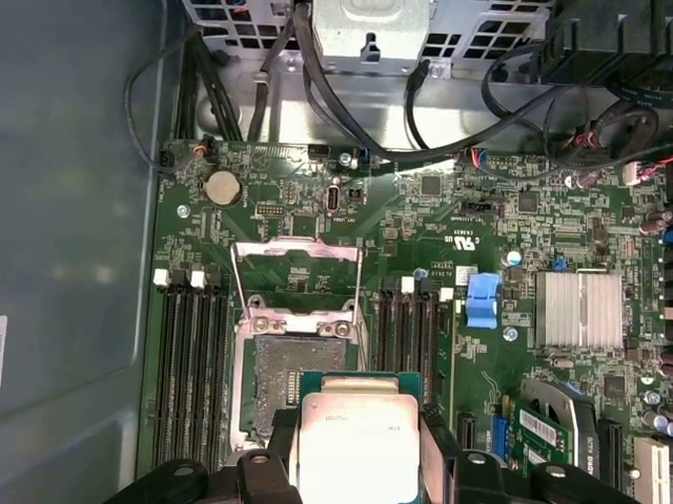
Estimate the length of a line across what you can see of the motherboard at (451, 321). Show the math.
Physical size: about 30.0 cm
Edge pixels: (150, 305), (664, 333)
Apparent size = sqrt((664 - 150)^2 + (333 - 305)^2) = 515 px
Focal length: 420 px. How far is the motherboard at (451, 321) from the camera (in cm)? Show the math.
Distance from the camera = focal length * physical size / apparent size = 420 * 30.0 / 515 = 24.5 cm
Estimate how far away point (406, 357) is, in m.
0.24
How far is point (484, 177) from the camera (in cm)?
24.9
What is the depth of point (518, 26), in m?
0.23
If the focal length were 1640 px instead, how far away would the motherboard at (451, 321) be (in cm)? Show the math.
Distance from the camera = focal length * physical size / apparent size = 1640 * 30.0 / 515 = 95.5 cm
